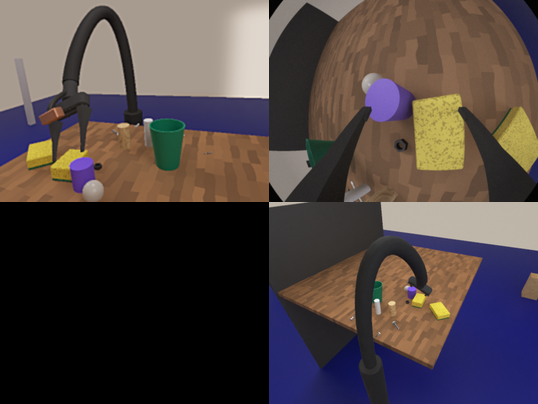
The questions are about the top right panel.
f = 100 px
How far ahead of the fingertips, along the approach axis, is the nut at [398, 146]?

The nut at [398, 146] is 1.7 centimeters ahead.

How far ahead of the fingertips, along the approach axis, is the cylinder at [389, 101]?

The cylinder at [389, 101] is 1.7 centimeters ahead.

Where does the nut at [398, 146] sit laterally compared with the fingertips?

2.1 centimeters to the left to line up with the nut at [398, 146].

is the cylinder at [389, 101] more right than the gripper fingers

nope

